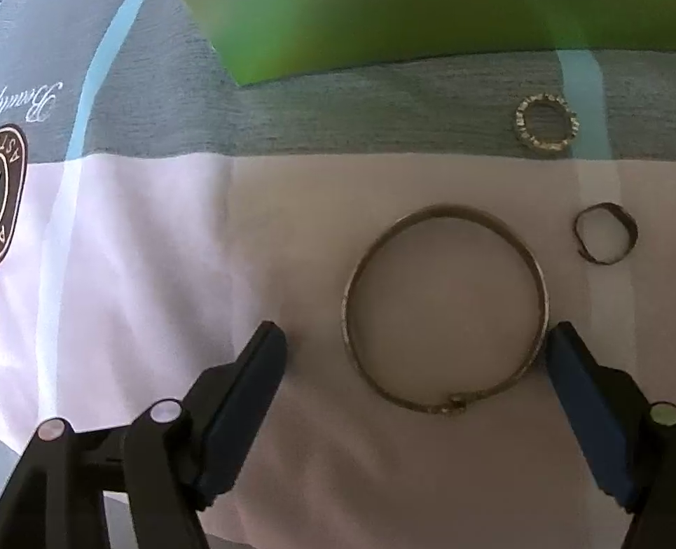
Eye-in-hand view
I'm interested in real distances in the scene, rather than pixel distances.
The straight-line distance between the spot at column 207, row 205 and the spot at column 452, row 478 is 0.113 m.
The estimated depth of the spot at column 452, row 478 from the camera is 0.111 m.
The spot at column 437, row 38 appears at a camera distance of 0.120 m.
The distance of the spot at column 309, row 165 from the spot at column 218, row 466 is about 0.092 m.
